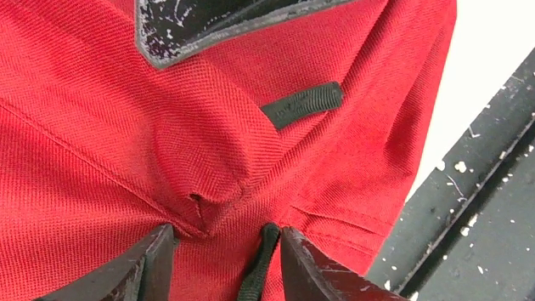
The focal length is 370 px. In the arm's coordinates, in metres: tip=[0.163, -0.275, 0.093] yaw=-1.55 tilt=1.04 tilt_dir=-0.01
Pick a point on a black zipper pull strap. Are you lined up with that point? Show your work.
Black zipper pull strap: at (253, 275)
Going straight down, the gripper lands at: (224, 236)
Offset right in the image ≈ 0.014 m
Offset up in the image ≈ -0.016 m
Image right, in the arm's axes = (cos(yaw), sin(yaw)) = (cos(-1.55), sin(-1.55)) = (0.021, -1.000)
Image up, in the arm's axes = (-sin(yaw), cos(yaw)) = (1.000, 0.021)
Move = offset right * image right + offset up * image up = 0.014 * (0.021, -1.000) + (-0.016) * (1.000, 0.021) = (-0.016, -0.014) m
New position = tip + move = (0.163, -0.275) + (-0.016, -0.014) = (0.147, -0.289) m
Length of the move = sqrt((-0.016)^2 + (-0.014)^2) = 0.021 m
Lined up (within 0.02 m)? 0.021 >= 0.02, so no
